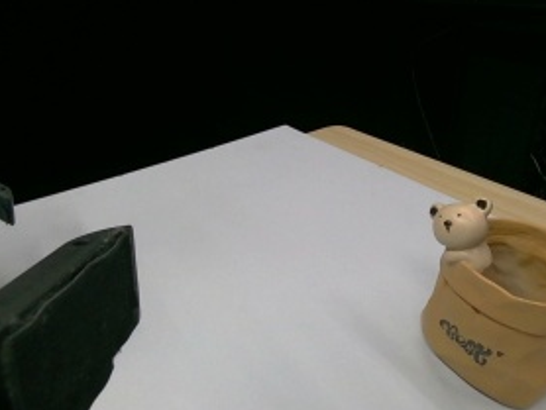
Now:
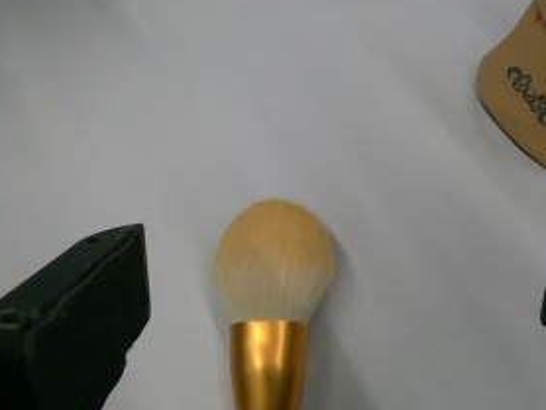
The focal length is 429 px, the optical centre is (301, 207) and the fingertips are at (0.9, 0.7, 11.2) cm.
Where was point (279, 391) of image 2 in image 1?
out of view
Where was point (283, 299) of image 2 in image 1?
out of view
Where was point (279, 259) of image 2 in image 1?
out of view
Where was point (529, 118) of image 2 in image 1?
[469, 360]
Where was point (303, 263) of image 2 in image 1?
out of view
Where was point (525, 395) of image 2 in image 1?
out of view
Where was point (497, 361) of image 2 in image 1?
out of view
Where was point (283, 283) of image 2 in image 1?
out of view
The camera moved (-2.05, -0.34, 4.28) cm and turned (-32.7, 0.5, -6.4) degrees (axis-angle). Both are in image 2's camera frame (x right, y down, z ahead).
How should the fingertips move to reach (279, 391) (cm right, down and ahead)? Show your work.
In image 1: out of view, so can't triangulate
Estimated depth ~ 14.6 cm
Right of the camera = (x - centre x) * depth / focal length = (279 - 301) * 14.6 / 429 = -0.7 cm
Down from the camera = (y - centre y) * depth / focal length = (391 - 207) * 14.6 / 429 = 6.3 cm
Offset = (right, down, depth) - fingertips = (-0.7, 6.3, 14.6) - (0.9, 0.7, 11.2) = (-1.6, 5.6, 3.4) cm
Between the fingers? no
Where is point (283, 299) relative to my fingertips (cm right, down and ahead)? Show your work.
In image 1: out of view, so can't triangulate
Estimated depth ~ 15.5 cm
Right of the camera = (x - centre x) * depth / focal length = (283 - 301) * 15.5 / 429 = -0.7 cm
Down from the camera = (y - centre y) * depth / focal length = (299 - 207) * 15.5 / 429 = 3.3 cm
Offset = (right, down, depth) - fingertips = (-0.7, 3.3, 15.5) - (0.9, 0.7, 11.2) = (-1.6, 2.6, 4.3) cm
Between the fingers? no
